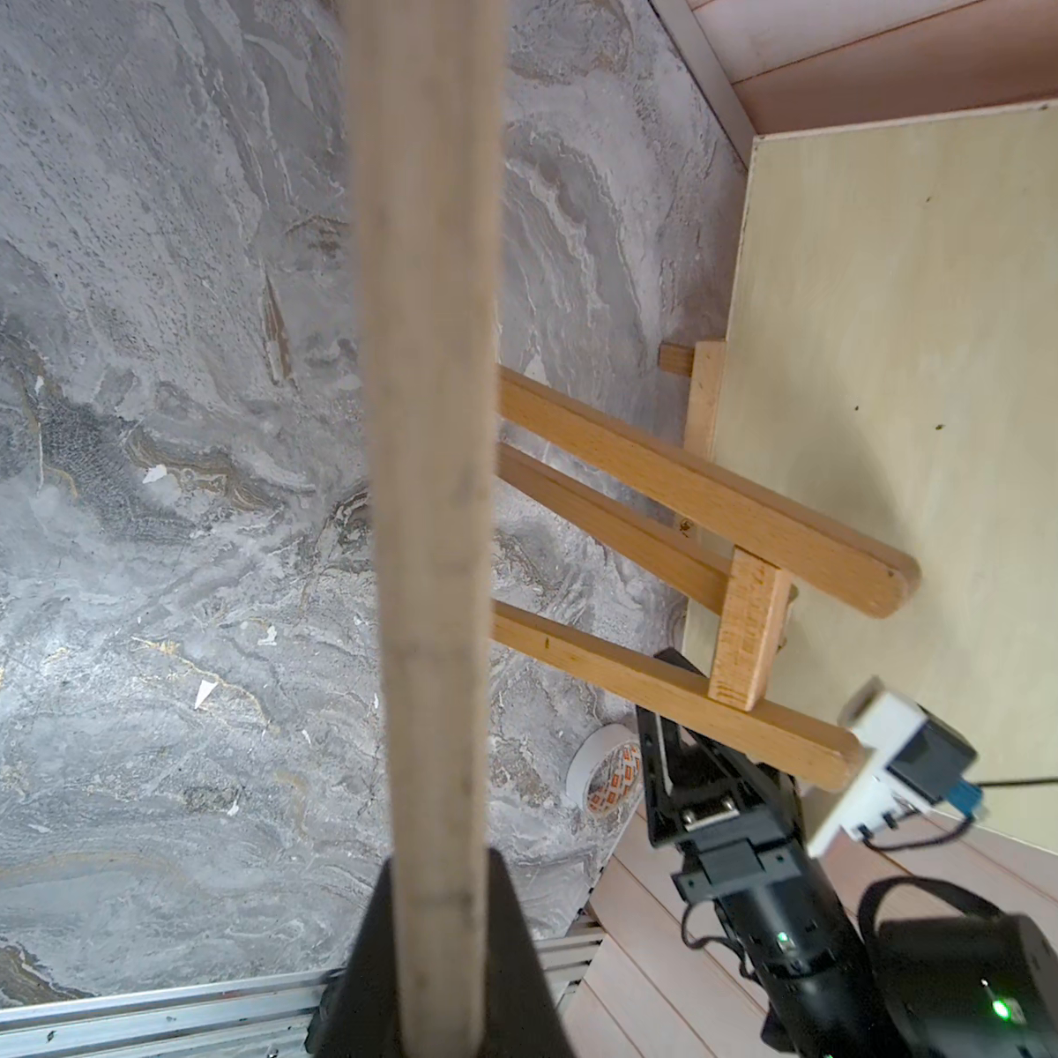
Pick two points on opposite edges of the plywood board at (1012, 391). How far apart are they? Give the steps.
Real size ≈ 39.2 cm
Opposite edges: (1012, 108), (1012, 775)
Apparent size = 775 - 108 = 667 px
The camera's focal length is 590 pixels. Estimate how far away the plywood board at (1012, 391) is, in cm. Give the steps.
Depth = focal length · real size / apparent size = 590 · 39.2 / 667 = 34.7 cm
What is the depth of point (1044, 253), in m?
0.311
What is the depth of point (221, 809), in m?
0.397
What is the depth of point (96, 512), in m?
0.301
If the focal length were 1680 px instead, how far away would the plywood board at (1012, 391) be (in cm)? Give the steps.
Depth = focal length · real size / apparent size = 1680 · 39.2 / 667 = 98.7 cm
